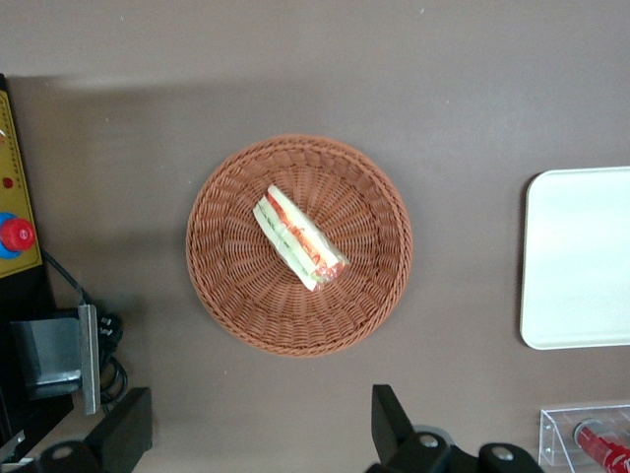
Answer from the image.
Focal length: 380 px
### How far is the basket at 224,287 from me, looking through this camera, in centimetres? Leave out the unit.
53.8

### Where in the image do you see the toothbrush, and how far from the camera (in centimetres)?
not found

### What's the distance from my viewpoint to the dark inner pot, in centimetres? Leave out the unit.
can't see any dark inner pot

